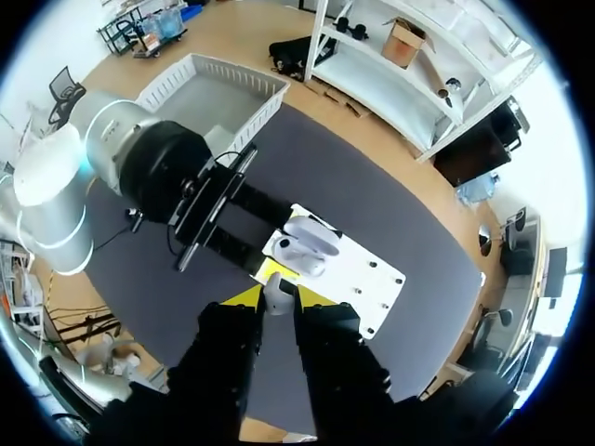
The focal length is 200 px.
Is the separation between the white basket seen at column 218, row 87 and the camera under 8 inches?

no

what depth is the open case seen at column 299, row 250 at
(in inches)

6.1 inches

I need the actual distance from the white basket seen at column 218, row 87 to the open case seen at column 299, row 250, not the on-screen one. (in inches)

19.6 inches

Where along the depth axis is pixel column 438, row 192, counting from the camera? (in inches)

49.5 inches

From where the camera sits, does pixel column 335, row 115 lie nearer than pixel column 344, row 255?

no

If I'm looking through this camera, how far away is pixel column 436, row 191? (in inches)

49.4 inches

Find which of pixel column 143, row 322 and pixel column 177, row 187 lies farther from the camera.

pixel column 143, row 322

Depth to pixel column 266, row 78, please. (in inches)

14.1 inches

